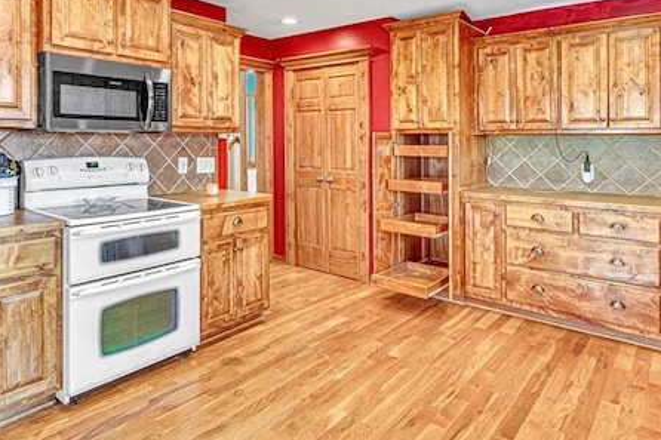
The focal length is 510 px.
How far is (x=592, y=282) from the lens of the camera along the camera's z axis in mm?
3631

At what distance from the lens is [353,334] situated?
11.8 feet

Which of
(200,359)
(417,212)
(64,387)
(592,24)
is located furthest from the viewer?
(417,212)

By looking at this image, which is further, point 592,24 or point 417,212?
point 417,212

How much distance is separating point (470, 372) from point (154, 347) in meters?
1.81

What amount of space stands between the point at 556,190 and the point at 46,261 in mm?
3687

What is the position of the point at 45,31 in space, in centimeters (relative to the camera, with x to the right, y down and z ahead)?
(-150, -99, 260)

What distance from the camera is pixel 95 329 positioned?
2558 millimetres

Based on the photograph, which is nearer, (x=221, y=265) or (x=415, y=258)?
(x=221, y=265)

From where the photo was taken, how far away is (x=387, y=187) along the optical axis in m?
4.55

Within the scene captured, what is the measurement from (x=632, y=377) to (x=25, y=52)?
3.75m

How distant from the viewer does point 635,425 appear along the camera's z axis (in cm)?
247

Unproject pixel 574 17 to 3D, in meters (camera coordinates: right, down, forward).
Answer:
(1.85, -1.54, 3.97)

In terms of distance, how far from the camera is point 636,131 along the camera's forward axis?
3637 millimetres

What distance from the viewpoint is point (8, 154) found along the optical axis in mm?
2817

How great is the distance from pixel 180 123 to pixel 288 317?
5.32 feet

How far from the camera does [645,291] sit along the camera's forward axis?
11.2ft

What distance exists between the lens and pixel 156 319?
288 cm

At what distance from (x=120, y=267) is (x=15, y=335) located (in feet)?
1.86

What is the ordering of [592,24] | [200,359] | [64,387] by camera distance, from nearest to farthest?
[64,387] → [200,359] → [592,24]

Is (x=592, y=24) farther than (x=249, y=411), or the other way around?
(x=592, y=24)

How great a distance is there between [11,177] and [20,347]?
2.88 ft

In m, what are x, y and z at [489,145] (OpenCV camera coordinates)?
(1.39, -0.65, 4.57)
